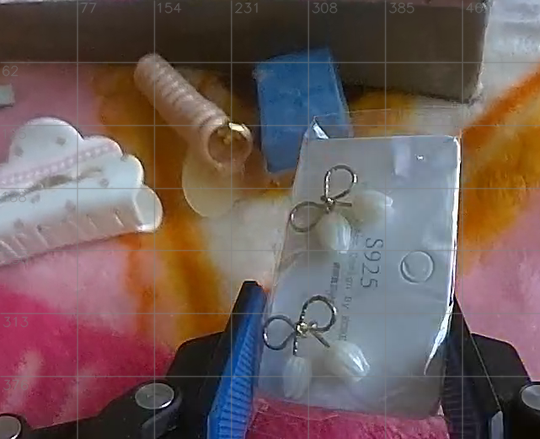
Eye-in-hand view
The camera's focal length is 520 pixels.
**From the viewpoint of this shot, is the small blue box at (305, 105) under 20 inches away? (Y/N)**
Y

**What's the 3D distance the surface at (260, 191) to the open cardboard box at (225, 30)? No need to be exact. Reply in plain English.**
Measured point to point, the surface at (260, 191) and the open cardboard box at (225, 30) are 3 inches apart.

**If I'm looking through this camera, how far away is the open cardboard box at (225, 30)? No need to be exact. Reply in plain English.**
Along the camera's viewing axis, the open cardboard box at (225, 30) is 8 inches out.

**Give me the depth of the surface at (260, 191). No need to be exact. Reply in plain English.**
The depth at the surface at (260, 191) is 7 inches.

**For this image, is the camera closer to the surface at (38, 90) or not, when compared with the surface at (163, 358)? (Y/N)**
N

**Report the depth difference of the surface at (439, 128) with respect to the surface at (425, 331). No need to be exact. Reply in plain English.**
The camera's distance to the surface at (439, 128) is greater than its distance to the surface at (425, 331) by 3 inches.

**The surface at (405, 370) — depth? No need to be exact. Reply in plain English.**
In this image, the depth of the surface at (405, 370) is roughly 4 inches.

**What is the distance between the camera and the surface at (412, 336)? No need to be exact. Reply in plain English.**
The z-distance from the camera to the surface at (412, 336) is 4 inches.

